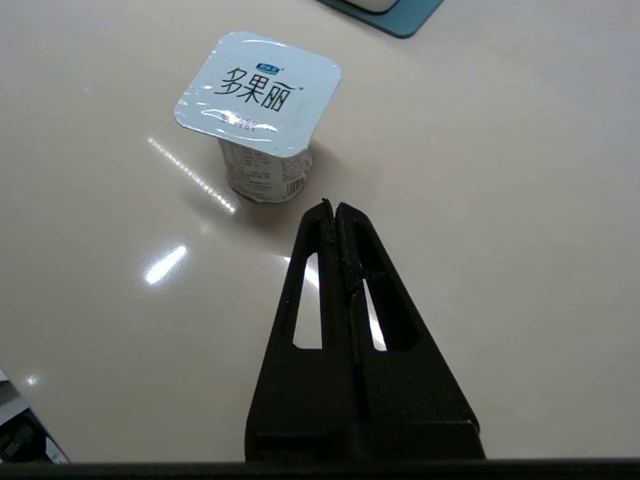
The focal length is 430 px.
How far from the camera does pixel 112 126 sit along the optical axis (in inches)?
11.18

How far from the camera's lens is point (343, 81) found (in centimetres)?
29.2

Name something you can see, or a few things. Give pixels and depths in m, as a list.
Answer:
- square foil lid (260,107): 0.207 m

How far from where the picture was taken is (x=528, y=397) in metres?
0.206

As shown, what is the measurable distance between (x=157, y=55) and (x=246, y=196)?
0.142m

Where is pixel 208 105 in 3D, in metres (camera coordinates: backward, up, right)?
(-0.204, 0.063, -0.053)

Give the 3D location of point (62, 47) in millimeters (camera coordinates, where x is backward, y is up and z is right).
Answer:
(-318, 145, -194)

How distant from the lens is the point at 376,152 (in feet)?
0.877

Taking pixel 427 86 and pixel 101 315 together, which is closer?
pixel 101 315

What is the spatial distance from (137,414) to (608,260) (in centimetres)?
25.1

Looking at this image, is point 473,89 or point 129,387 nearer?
point 129,387

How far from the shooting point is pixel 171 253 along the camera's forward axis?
0.243 meters

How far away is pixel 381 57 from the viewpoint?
0.301m

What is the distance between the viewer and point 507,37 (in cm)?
30.5

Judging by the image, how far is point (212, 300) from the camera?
23.0cm

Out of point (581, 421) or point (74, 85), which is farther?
point (74, 85)

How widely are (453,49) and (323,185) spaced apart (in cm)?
13.8

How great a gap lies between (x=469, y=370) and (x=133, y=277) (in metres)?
0.181
